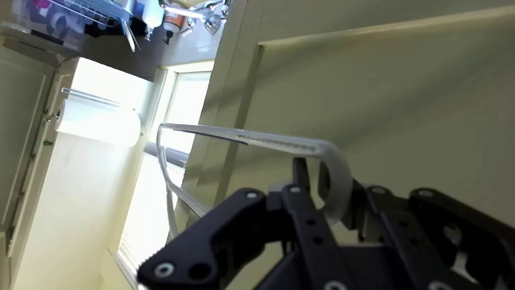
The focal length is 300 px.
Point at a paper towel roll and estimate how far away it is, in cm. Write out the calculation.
Pixel: (95, 121)
Edge pixels: (95, 139), (103, 104)
Apparent span = sqrt((103 - 95)^2 + (139 - 104)^2) = 36 px
Real span ≈ 14.9 cm
Depth = focal length * real span / apparent span = 300 * 14.9 / 36 = 124.2 cm
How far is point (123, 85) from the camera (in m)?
1.323
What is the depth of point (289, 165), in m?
0.261
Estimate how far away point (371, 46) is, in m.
0.224
